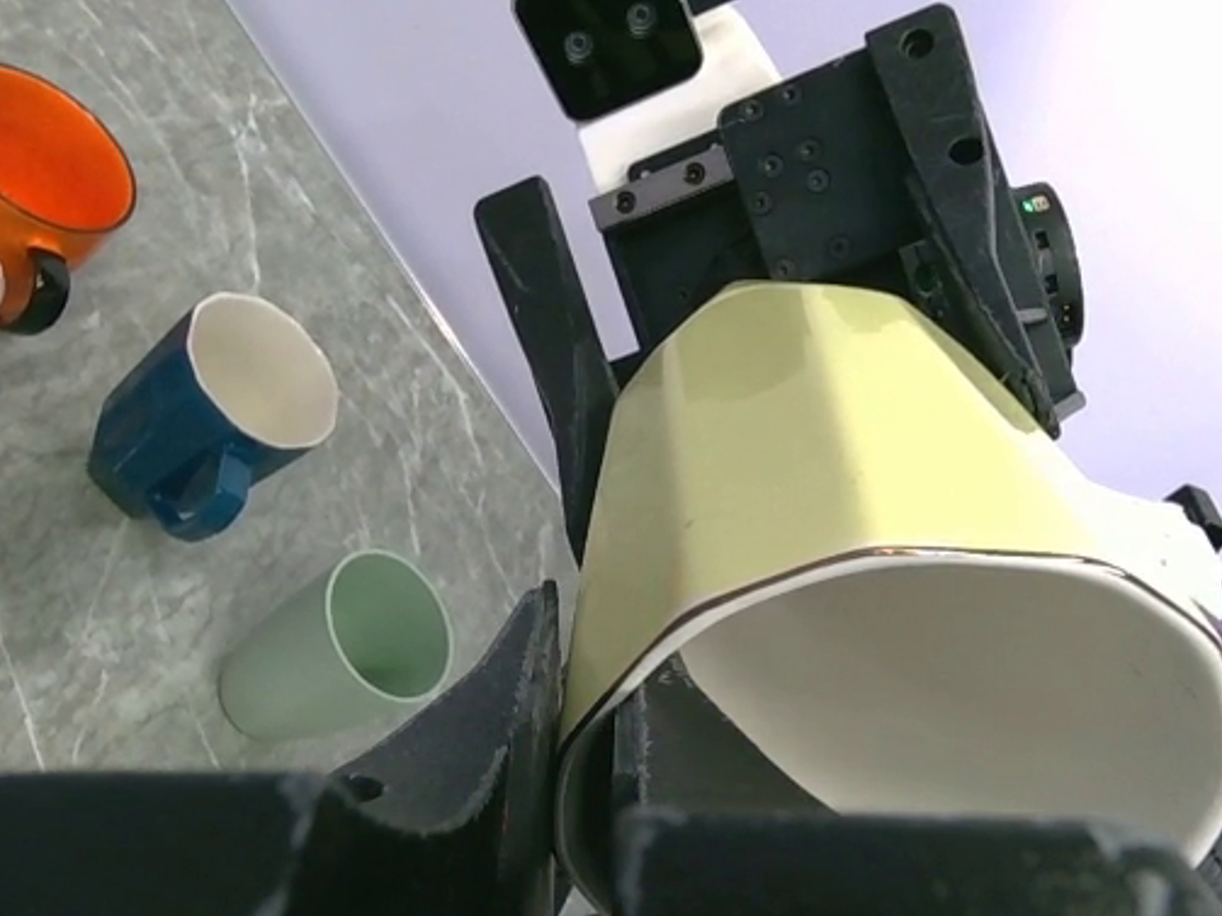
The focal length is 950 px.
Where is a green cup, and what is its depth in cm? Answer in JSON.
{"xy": [329, 666], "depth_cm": 42.5}
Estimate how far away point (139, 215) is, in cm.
57.8
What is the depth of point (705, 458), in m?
0.122
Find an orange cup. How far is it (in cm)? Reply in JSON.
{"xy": [37, 183], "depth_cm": 47.8}
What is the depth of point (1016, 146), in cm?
68.9
